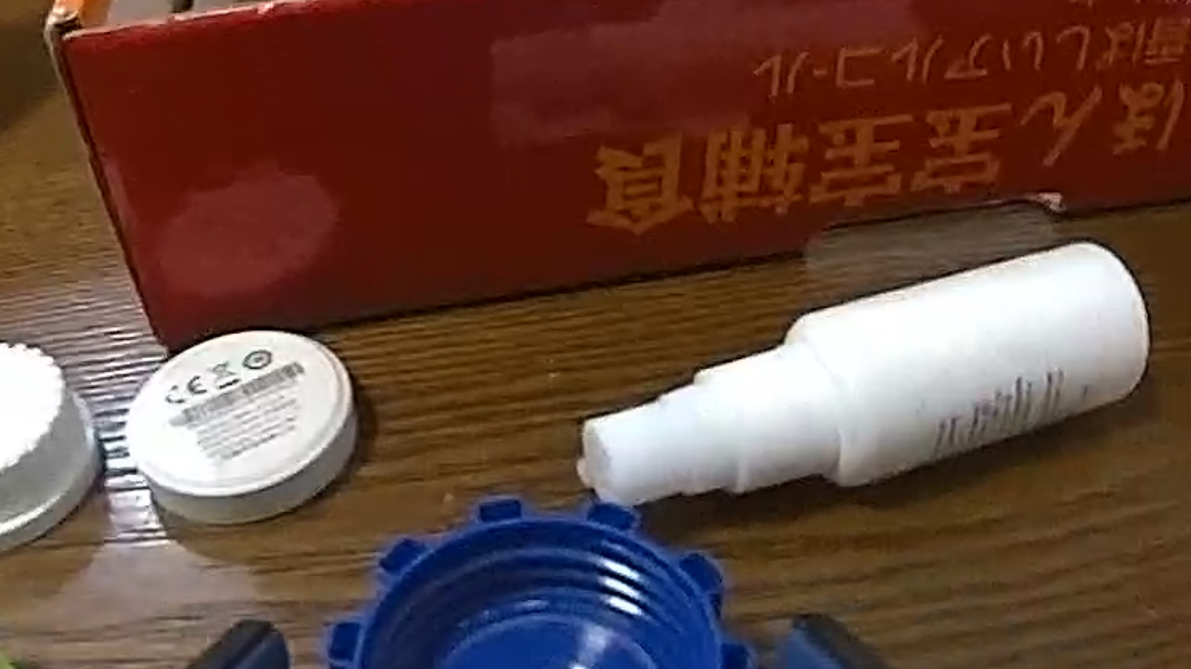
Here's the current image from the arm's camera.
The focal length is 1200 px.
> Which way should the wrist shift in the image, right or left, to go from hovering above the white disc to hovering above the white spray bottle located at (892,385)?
Right
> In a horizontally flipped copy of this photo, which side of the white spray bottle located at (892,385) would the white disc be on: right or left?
Right
